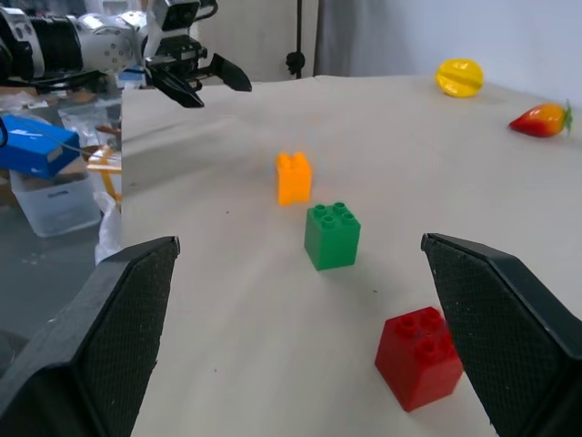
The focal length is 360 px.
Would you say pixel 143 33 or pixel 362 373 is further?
pixel 143 33

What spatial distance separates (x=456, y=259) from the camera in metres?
0.088

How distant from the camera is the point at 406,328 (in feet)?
0.566

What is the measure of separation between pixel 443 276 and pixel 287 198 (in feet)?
0.822

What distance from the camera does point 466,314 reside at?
0.083 metres

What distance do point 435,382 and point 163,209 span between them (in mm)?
259

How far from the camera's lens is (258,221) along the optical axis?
1.041ft

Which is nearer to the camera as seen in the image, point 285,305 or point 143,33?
point 285,305

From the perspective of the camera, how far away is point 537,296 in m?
0.066

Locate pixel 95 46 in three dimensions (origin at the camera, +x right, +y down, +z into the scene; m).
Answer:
(-0.199, -0.176, 0.374)

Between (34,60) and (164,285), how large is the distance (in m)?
0.370

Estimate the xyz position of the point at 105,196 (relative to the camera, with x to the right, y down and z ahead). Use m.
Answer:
(-0.625, -0.066, 1.235)

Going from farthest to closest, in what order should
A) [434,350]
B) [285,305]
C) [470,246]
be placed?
[285,305], [434,350], [470,246]

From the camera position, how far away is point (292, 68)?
1.144m

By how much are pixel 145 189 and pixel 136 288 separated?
0.307m

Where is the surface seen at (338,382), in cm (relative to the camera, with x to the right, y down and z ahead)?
(2.8, 8.9, 19.0)

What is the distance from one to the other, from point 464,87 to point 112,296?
0.778 m

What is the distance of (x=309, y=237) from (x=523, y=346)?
21.0 centimetres

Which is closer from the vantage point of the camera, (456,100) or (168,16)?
(168,16)

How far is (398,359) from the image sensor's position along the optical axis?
17.6cm

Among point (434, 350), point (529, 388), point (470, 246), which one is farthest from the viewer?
point (434, 350)

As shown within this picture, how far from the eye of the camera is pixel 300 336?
0.215 meters

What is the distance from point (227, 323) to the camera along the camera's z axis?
22.2 centimetres
